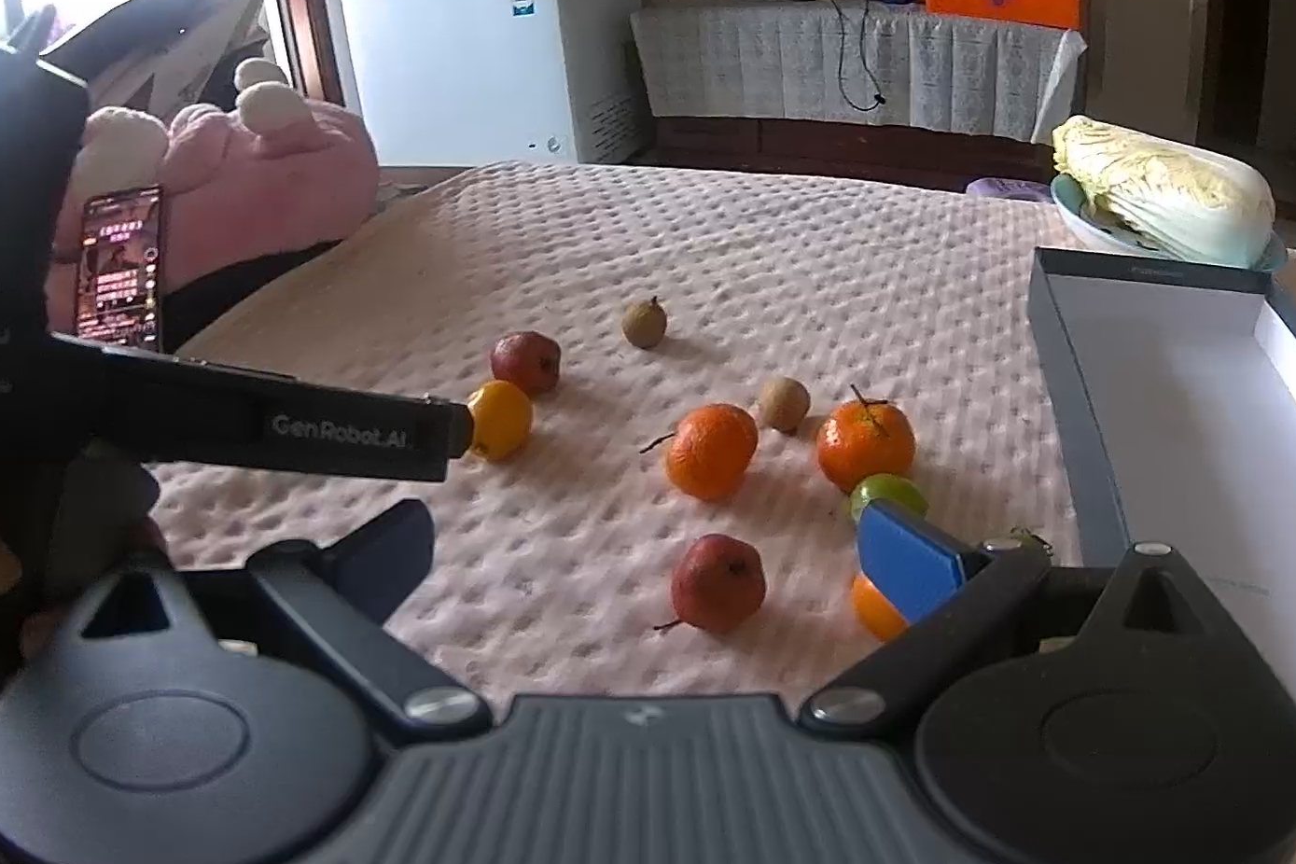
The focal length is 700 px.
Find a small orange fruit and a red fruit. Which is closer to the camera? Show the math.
Small orange fruit: pixel (498, 409), depth ~ 30.1 cm
Red fruit: pixel (524, 358), depth ~ 34.0 cm
Comparison: 30.1 < 34.0
Closer: small orange fruit
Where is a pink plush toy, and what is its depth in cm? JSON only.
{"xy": [281, 174], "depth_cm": 48.4}
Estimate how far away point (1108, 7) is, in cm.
152.5
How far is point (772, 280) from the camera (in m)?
0.435
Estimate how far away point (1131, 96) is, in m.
1.620
